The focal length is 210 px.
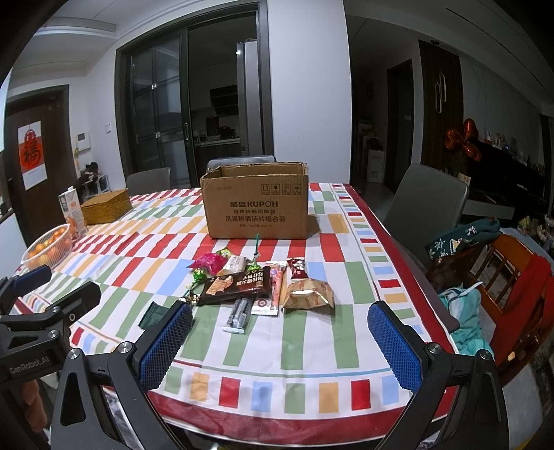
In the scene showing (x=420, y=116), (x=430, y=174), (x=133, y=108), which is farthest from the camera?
(x=420, y=116)

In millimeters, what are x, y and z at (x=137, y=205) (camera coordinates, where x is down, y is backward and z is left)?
(-154, -813, 650)

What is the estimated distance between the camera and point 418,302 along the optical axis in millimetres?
292

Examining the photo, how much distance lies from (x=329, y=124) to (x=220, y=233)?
52.52 inches

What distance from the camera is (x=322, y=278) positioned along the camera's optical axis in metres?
0.368

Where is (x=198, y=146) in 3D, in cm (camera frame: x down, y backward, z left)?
(-164.1, -337.6, 146.3)

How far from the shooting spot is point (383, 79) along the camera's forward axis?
255.4cm

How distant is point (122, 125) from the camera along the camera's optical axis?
1479mm

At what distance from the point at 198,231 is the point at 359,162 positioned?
365.1 cm

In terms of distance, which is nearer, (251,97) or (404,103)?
(251,97)

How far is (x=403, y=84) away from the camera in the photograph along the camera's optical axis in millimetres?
2151

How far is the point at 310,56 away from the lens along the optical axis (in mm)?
1126

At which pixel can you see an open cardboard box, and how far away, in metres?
(255, 203), 0.444 metres

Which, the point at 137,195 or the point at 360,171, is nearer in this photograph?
the point at 137,195

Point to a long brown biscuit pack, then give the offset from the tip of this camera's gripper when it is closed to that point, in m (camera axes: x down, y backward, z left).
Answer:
(237, 285), offset (0.035, -0.192, 0.067)

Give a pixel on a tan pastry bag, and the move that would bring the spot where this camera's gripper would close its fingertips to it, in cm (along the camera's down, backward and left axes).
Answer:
[306, 294], offset (4.2, -16.1, -3.6)

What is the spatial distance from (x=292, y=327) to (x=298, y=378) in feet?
0.268

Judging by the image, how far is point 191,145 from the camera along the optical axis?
5.396 ft

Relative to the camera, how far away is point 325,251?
17.39 inches

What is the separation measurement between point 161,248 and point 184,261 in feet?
0.361
